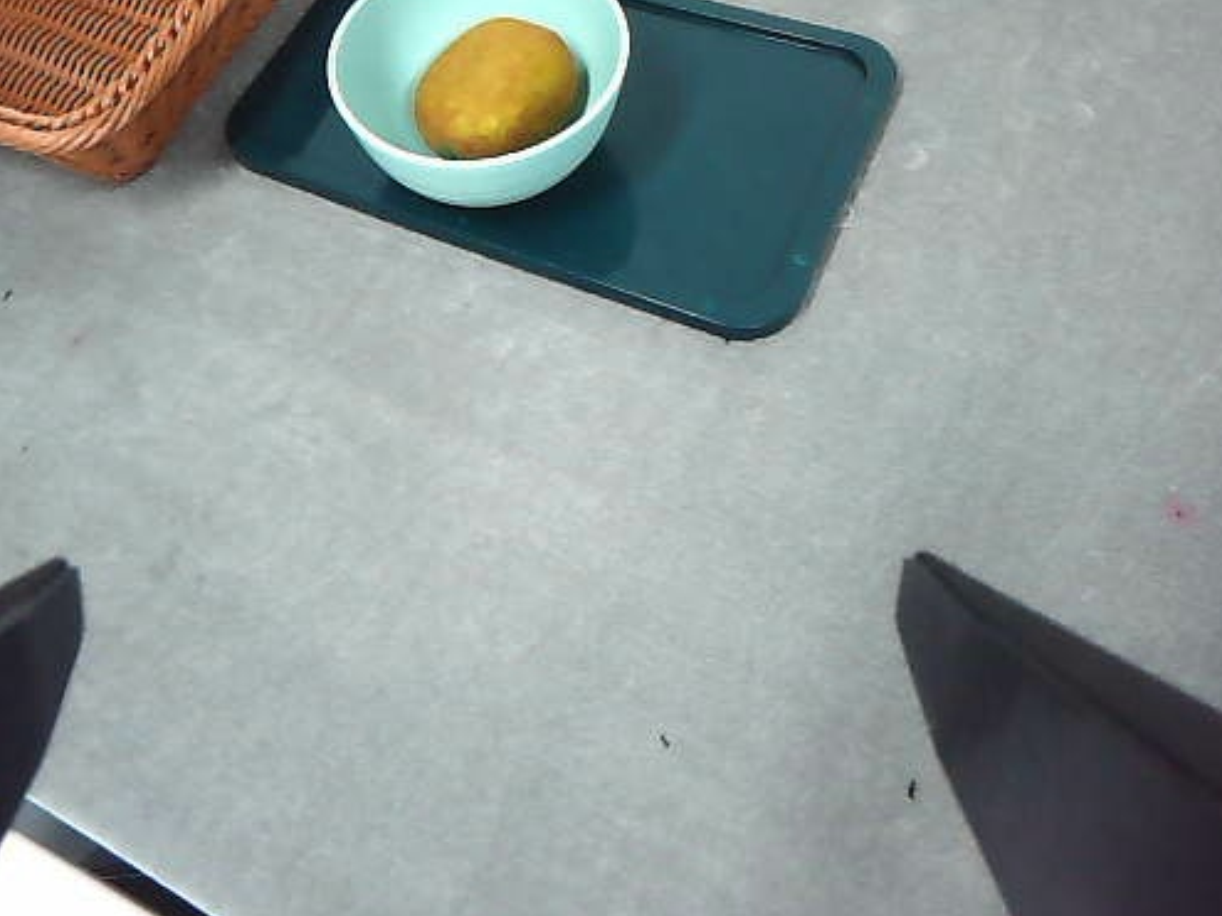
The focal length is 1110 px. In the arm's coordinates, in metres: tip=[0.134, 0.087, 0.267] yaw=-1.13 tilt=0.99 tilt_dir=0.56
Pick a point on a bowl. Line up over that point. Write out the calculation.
Bowl: pixel (393, 30)
Going straight down, the gripper lands at: (631, 913)
Error right in the picture: about -0.074 m
Error up in the picture: about 0.322 m
Picture right, in the arm's axes = (cos(yaw), sin(yaw)) = (cos(-1.13), sin(-1.13)) = (0.427, -0.904)
Picture up, in the arm's axes = (-sin(yaw), cos(yaw)) = (0.904, 0.427)
Move = error right * picture right + error up * picture up = -0.074 * (0.427, -0.904) + 0.322 * (0.904, 0.427) = (0.259, 0.204) m
New position = tip + move = (0.134, 0.087) + (0.259, 0.204) = (0.393, 0.291) m
Length of the move = sqrt(0.259^2 + 0.204^2) = 0.330 m
Lined up to begin with (within 0.02 m)? 0.330 >= 0.02, so no
